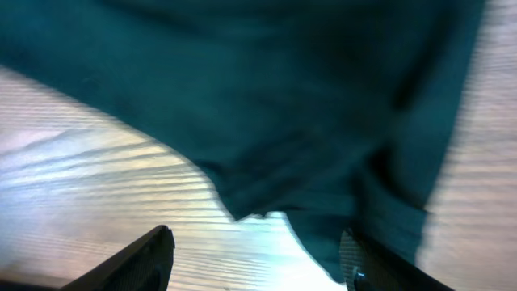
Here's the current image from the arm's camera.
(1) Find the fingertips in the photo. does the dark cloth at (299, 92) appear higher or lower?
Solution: Higher.
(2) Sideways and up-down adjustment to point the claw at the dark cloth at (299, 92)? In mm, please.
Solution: Right: 25 millimeters, then up: 34 millimeters.
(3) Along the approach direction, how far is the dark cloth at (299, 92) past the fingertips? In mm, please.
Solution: 84 millimeters.
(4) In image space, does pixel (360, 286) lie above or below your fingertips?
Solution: Below.
